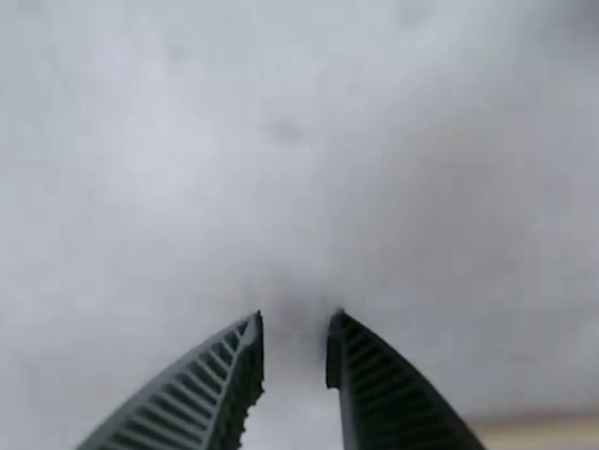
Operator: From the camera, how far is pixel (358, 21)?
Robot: Its depth is about 0.128 meters.
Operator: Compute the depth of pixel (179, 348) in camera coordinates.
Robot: 0.145 meters.
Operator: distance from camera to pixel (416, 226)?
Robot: I'd estimate 0.134 meters.
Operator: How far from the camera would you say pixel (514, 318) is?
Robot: Approximately 0.134 meters.
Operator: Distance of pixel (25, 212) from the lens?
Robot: Roughly 0.144 meters from the viewpoint.
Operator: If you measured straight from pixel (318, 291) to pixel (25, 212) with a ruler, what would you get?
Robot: That's roughly 0.087 meters.
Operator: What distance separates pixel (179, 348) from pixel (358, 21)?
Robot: ~0.101 meters
